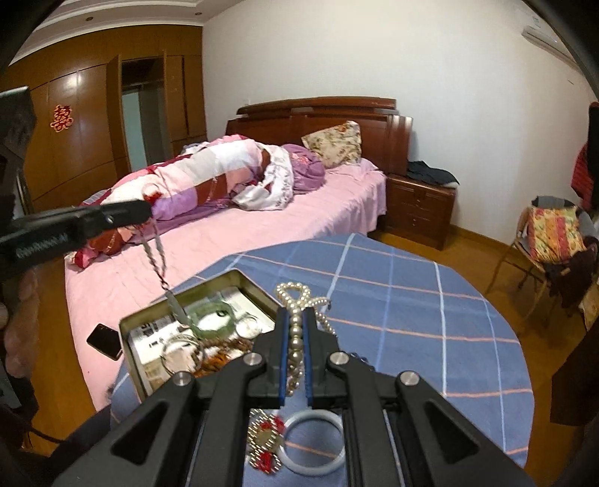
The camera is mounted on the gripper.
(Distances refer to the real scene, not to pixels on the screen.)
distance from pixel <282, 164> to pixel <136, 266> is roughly 85.2 centimetres
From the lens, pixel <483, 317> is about 25.8 centimetres away.
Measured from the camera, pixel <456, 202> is 156.4 centimetres away.
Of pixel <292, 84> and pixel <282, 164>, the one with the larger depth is pixel <292, 84>.
